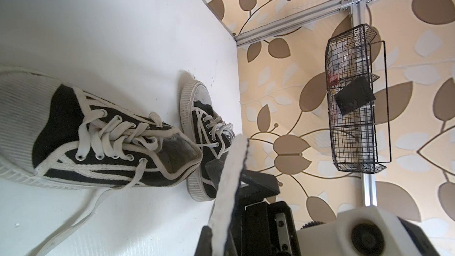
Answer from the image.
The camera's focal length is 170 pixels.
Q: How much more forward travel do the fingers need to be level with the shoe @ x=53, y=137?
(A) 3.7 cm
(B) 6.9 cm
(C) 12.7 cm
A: B
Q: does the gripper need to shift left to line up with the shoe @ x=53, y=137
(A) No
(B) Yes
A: B
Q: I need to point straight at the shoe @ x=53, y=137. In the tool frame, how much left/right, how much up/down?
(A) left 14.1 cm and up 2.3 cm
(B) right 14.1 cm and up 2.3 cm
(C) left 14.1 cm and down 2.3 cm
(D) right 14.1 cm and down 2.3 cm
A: A
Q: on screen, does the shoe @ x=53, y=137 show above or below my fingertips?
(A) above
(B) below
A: A
